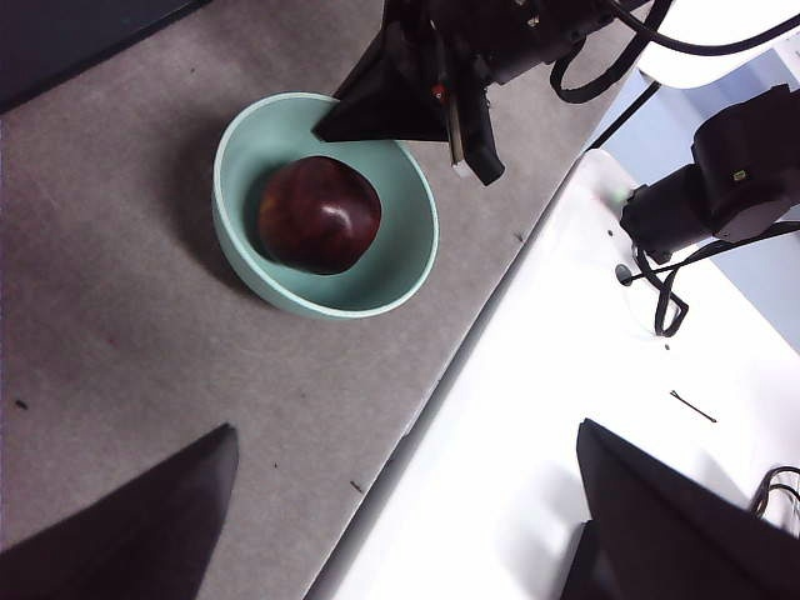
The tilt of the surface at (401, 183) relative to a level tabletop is 75°.
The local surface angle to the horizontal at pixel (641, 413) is 0°.
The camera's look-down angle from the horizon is 55°.
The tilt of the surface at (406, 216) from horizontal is 71°.
